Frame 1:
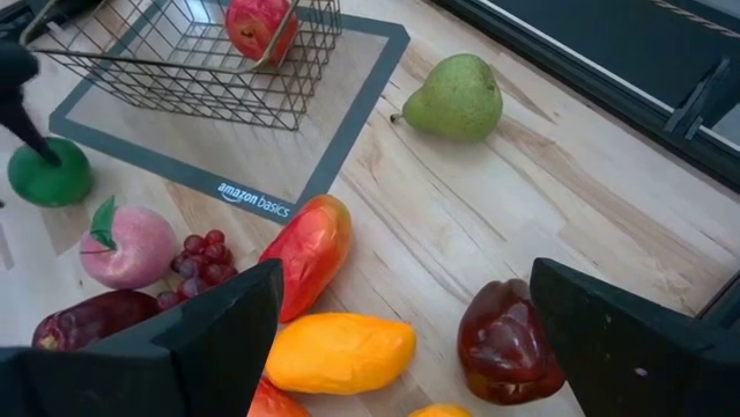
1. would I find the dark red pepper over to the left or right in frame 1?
right
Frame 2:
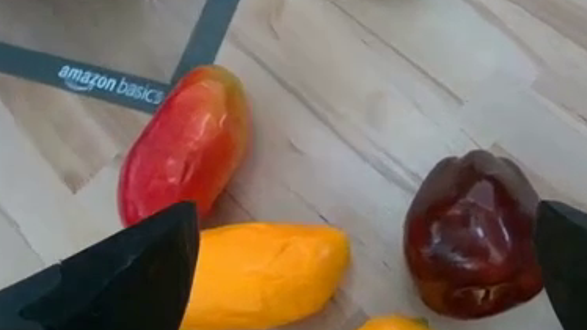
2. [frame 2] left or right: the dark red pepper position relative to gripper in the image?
right
